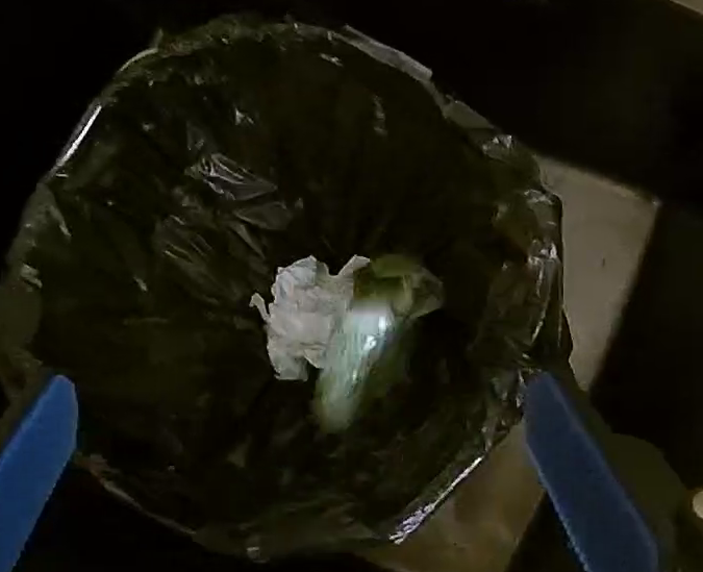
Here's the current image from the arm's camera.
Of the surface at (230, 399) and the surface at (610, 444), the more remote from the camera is the surface at (230, 399).
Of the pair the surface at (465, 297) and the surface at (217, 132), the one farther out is the surface at (217, 132).
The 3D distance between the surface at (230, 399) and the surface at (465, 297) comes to 15.7 cm.
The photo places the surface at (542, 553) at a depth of 33.4 cm.
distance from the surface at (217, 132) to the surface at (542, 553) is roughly 30.4 cm
